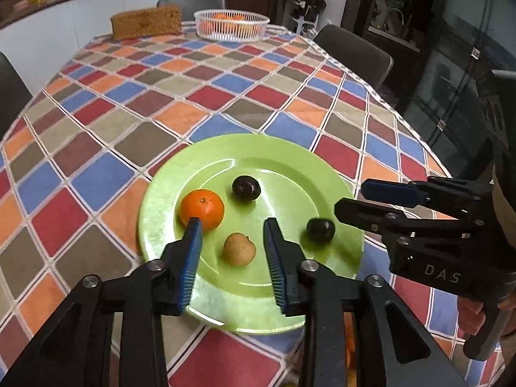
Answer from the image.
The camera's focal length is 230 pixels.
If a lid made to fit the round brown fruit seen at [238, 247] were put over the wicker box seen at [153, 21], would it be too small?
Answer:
yes
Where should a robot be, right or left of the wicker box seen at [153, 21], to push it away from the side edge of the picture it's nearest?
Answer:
left
